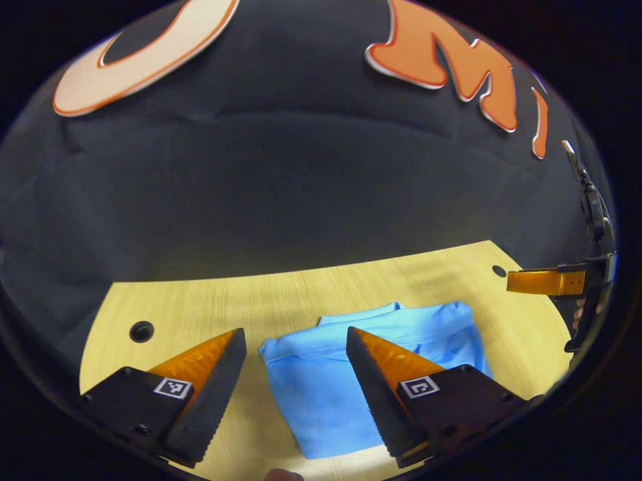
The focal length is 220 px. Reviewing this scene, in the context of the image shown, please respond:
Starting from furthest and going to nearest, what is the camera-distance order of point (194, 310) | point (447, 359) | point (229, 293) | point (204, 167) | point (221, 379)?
point (229, 293)
point (194, 310)
point (447, 359)
point (204, 167)
point (221, 379)

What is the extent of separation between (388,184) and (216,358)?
0.300 meters

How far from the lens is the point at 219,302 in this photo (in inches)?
12.84

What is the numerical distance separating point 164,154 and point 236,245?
0.619 feet

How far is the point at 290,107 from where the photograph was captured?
0.600 ft

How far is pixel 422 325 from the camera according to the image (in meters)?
0.300

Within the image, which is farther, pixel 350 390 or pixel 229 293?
pixel 229 293

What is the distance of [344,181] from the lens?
26.9 centimetres

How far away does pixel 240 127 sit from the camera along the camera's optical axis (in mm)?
186

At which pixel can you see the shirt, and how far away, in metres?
[336,394], 0.206 metres

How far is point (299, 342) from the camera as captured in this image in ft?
0.896

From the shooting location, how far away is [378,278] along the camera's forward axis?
15.99 inches

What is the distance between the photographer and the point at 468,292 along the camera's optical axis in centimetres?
37.7

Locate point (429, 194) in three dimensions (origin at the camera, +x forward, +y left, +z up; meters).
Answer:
(0.321, -0.185, 0.088)

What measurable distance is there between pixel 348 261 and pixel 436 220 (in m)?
0.201

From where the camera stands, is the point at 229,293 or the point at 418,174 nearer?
the point at 418,174

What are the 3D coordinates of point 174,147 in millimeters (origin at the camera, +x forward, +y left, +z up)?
(177, 159, 122)

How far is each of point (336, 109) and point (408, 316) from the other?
35.0cm
